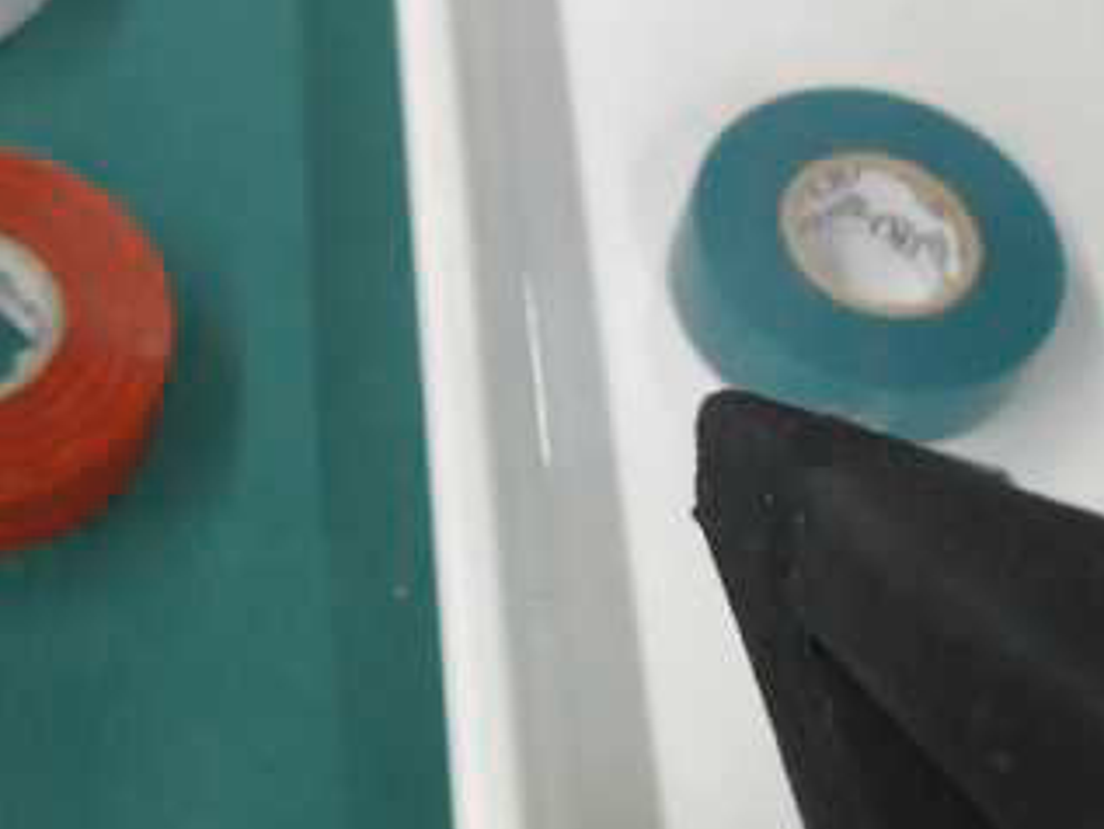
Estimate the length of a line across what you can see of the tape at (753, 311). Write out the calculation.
Physical span: about 6.8 cm
Edges: (686, 199), (1056, 313)
Span in the image = sqrt((1056 - 686)^2 + (313 - 199)^2) = 387 px
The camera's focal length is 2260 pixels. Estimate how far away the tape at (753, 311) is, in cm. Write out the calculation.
Distance from the camera = focal length * physical span / span in the image = 2260 * 6.8 / 387 = 39.7 cm
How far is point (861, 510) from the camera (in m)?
0.120
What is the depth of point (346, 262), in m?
0.416
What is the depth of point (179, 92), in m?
0.433
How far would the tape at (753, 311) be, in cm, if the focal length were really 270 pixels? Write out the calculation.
Distance from the camera = focal length * physical span / span in the image = 270 * 6.8 / 387 = 4.7 cm
